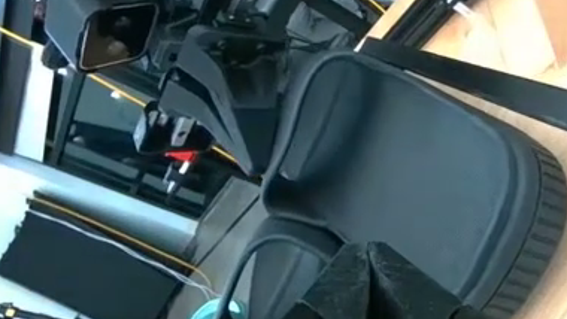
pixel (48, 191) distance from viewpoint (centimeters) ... 501.8
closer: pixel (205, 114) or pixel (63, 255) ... pixel (205, 114)
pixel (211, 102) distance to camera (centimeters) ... 29.0
